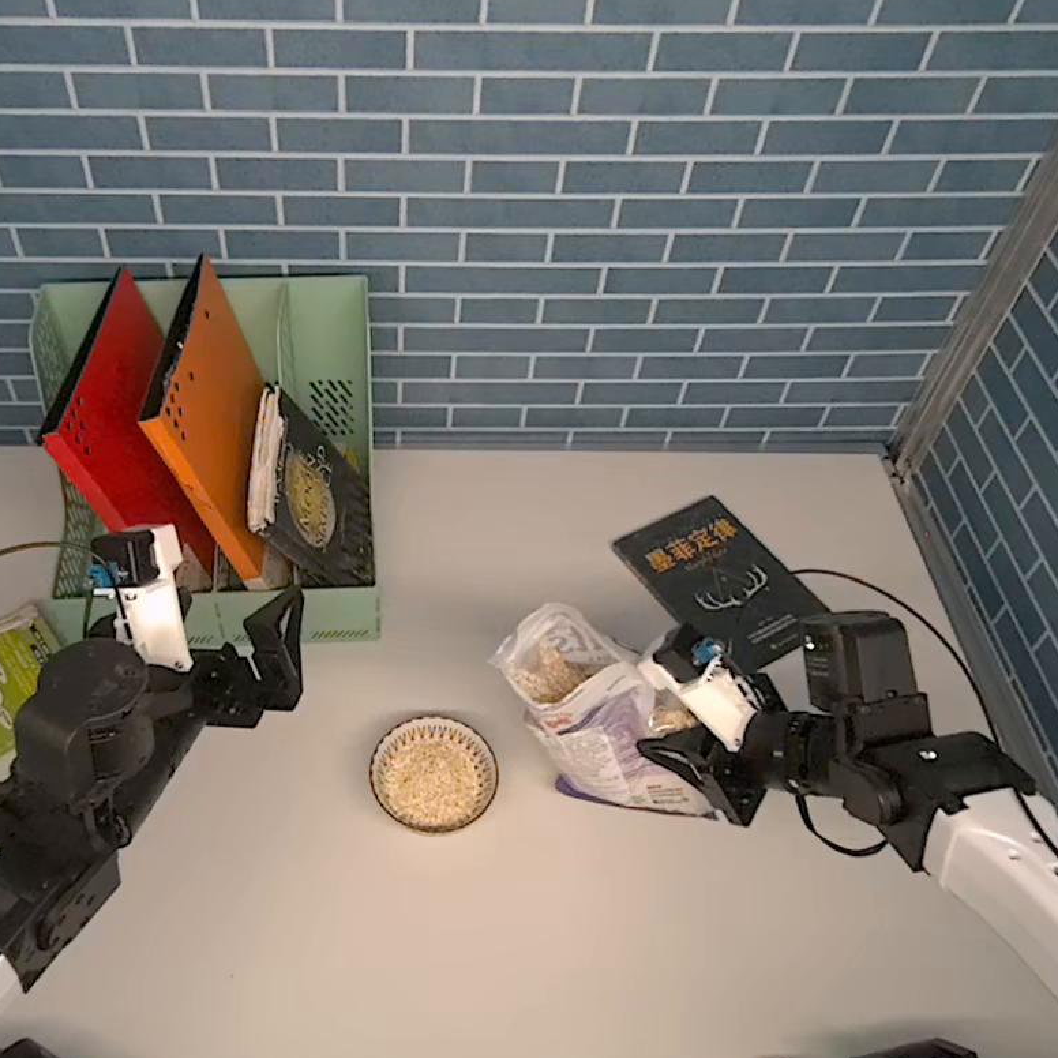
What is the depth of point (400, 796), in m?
0.91
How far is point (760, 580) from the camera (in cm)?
109.5
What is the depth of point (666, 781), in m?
0.81
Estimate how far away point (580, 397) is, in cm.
120.9
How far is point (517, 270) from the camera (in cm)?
106.7
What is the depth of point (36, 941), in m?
0.51
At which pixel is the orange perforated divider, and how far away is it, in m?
(207, 374), 0.902 m
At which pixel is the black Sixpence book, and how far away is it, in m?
(323, 528), 1.013 m
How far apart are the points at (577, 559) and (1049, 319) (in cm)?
53.4
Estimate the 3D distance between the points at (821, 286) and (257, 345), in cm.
61.3
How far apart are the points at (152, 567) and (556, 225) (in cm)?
61.2
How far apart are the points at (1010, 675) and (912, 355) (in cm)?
37.9
